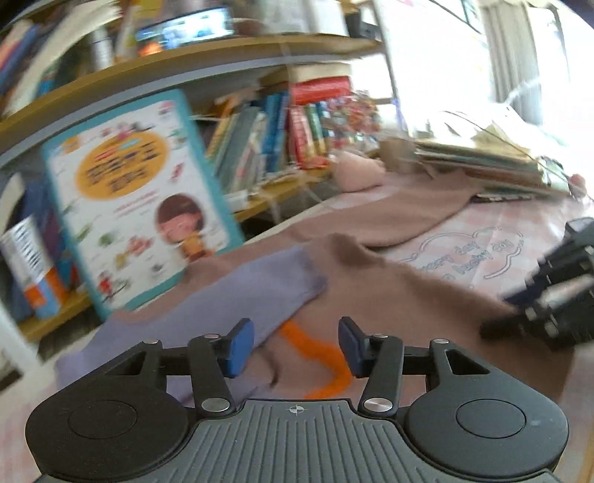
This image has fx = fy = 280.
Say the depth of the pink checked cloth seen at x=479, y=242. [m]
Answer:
0.294 metres.
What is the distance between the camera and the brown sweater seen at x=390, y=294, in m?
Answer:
0.241 metres.
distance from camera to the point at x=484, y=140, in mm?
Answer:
503 millimetres.
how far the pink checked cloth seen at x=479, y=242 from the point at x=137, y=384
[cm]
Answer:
36.1 centimetres.
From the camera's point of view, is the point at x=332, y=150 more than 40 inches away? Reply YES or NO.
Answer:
NO.
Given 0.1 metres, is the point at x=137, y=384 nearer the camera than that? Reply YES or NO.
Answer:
YES.
